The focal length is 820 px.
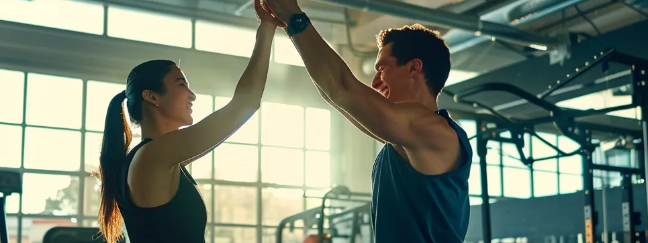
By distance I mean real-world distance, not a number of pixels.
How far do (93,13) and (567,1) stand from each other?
5.43 meters

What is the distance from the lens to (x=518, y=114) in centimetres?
1190

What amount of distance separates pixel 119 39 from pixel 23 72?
3.84 ft

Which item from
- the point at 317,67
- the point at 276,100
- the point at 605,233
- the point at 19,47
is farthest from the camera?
the point at 276,100

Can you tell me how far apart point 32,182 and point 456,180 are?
8.36 meters

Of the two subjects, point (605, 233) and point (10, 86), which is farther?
point (10, 86)

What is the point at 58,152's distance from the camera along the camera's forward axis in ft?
32.1

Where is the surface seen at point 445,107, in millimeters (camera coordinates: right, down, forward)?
(1444, -172, 9879)

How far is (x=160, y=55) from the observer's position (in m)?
9.94

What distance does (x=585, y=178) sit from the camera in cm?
607

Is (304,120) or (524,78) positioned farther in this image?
(304,120)

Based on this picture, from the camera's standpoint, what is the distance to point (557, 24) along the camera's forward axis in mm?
10290

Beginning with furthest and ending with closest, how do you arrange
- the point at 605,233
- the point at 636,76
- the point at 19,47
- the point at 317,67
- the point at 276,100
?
the point at 276,100
the point at 19,47
the point at 605,233
the point at 636,76
the point at 317,67

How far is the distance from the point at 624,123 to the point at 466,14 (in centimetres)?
592

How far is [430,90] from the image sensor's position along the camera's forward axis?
2.17m

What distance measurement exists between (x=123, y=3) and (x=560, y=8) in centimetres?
500

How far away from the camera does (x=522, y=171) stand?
1358 cm

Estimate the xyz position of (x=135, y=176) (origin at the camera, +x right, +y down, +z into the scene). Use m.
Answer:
(-0.43, 0.13, 1.89)

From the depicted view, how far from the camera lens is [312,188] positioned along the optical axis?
11.3 m

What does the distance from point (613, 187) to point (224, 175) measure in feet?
17.3

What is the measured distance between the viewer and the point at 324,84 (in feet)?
6.53

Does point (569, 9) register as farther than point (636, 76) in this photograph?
Yes

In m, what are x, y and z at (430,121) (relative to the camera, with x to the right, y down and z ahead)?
(0.26, 0.00, 2.00)
